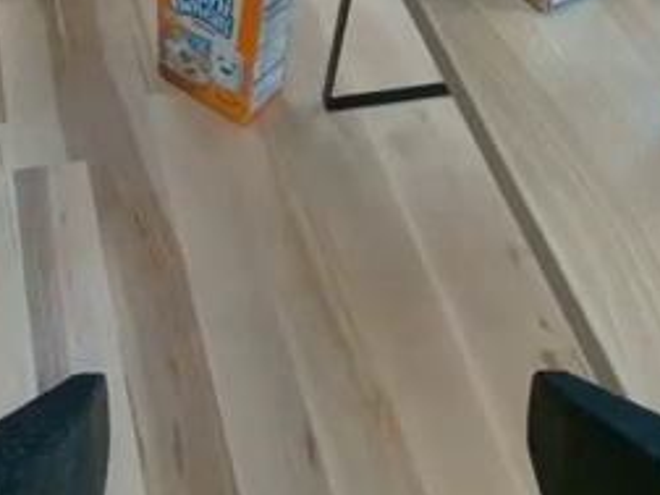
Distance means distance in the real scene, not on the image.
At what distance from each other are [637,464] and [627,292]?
0.251 metres

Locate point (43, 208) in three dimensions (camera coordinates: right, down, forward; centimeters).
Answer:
(-16.8, -2.3, 48.3)

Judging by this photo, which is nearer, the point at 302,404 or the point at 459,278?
the point at 302,404

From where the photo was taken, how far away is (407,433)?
436 mm

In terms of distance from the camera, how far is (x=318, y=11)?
615 millimetres

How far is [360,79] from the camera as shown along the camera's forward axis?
0.580 meters

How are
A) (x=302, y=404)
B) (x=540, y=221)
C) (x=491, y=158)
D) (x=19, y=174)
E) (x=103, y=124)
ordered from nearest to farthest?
(x=540, y=221)
(x=491, y=158)
(x=302, y=404)
(x=19, y=174)
(x=103, y=124)

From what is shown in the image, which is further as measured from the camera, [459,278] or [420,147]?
[420,147]

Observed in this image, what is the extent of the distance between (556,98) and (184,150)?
0.238 meters

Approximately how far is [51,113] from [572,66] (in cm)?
31.4

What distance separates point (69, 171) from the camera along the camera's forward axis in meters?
0.501

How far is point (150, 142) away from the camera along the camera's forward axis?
524 millimetres

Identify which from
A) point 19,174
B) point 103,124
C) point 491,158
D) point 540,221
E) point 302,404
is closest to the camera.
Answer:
point 540,221

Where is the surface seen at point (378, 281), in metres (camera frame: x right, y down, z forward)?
(0.026, 0.020, 0.488)

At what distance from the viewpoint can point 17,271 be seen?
17.97 inches

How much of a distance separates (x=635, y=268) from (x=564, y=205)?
0.036 metres

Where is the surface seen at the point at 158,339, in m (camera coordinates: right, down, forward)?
(-0.092, 0.049, 0.446)

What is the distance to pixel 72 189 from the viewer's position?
19.44 inches

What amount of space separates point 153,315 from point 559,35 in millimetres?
246

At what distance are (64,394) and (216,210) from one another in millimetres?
408

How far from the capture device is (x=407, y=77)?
0.588 meters

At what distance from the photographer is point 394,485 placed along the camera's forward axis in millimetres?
419

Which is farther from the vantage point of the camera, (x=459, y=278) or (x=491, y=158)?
(x=459, y=278)
